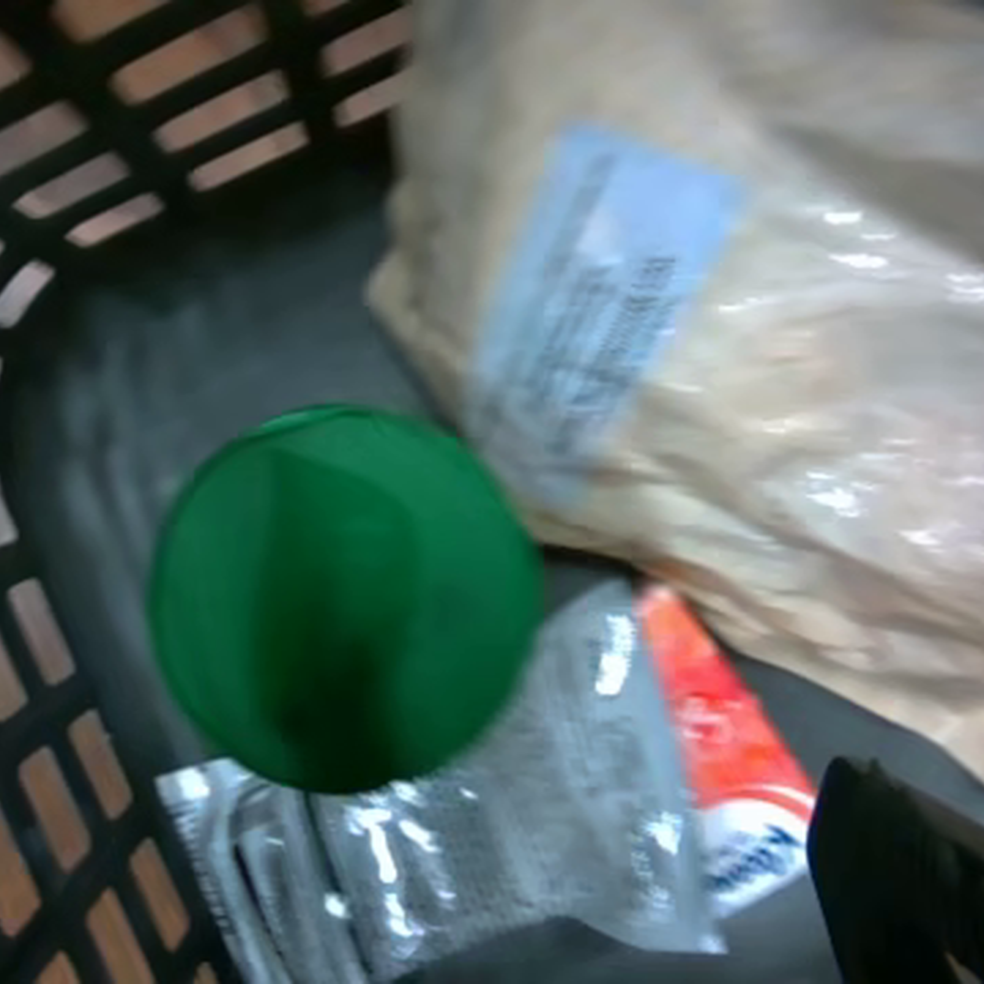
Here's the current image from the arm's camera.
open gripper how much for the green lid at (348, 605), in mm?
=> 64 millimetres wide.
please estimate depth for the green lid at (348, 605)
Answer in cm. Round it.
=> It's roughly 15 centimetres from the lens.
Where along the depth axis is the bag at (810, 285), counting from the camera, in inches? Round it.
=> I'd estimate 6 inches.
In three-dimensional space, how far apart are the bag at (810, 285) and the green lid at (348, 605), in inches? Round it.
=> The distance is about 4 inches.
